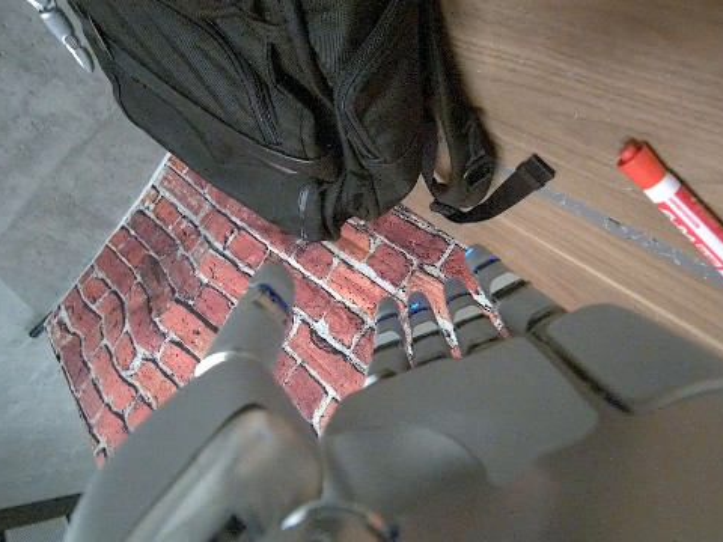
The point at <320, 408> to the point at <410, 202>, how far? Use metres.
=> About 0.392 m.
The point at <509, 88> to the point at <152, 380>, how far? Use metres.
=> About 0.855 m.
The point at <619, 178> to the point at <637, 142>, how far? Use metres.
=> About 0.037 m.
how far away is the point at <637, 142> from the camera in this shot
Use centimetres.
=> Estimated at 20.8 cm.
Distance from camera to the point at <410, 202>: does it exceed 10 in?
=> yes
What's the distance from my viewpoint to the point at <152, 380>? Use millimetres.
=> The camera is 778 mm from the point at <152, 380>.
